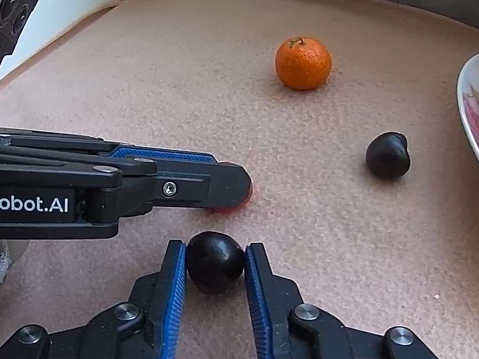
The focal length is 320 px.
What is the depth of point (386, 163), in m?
0.138
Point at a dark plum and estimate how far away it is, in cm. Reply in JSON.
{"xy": [215, 270], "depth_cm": 11.4}
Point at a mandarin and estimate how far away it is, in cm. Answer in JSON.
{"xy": [303, 62], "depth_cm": 18.1}
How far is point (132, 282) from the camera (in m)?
0.138
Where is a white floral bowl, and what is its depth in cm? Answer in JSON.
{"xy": [468, 103], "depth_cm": 12.6}
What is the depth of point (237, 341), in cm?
11.2
